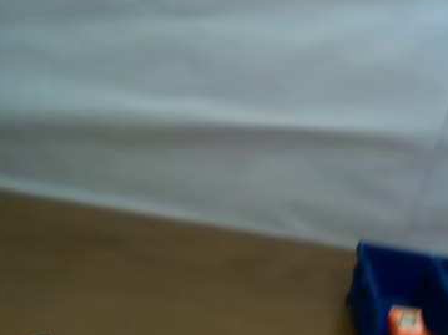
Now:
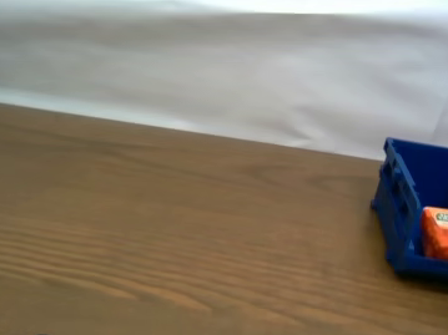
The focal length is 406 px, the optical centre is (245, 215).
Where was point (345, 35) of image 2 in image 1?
[322, 145]
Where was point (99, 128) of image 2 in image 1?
[101, 217]
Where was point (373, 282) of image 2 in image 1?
out of view
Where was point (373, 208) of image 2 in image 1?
[347, 305]
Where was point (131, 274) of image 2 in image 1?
out of view
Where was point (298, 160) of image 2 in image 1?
[283, 249]
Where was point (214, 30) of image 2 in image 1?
[208, 137]
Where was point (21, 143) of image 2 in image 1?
[31, 234]
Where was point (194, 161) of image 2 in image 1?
[187, 252]
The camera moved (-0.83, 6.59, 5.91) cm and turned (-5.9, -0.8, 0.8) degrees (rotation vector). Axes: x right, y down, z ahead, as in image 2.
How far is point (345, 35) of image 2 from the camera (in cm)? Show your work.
Match in image 1: (322, 145)
Lens distortion: small
Corrected for the turn = (322, 145) rotated by (5.9, 0.8, -0.8) degrees = (328, 100)
Shift in y = 100 - 35 = 65 px
Pixels from centre = 100 - 215 = -115 px
Depth = (focal length × move down - pixels from centre × move ahead) / shift = (406 × 6.59 - (-115) × 5.91) / 65 = (2675.54 - (-679.65)) / 65 = 3355.19 / 65 = 51.6 cm
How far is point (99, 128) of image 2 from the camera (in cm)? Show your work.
Match in image 1: (101, 217)
Lens distortion: small
Corrected for the turn = (101, 217) rotated by (5.9, 0.8, -0.8) degrees = (106, 177)
Shift in y = 177 - 128 = 49 px
Pixels from centre = 177 - 215 = -38 px
Depth = (focal length × move down - pixels from centre × move ahead) / shift = (406 × 6.59 - (-38) × 5.91) / 49 = (2675.54 - (-224.58)) / 49 = 2900.12 / 49 = 59.2 cm
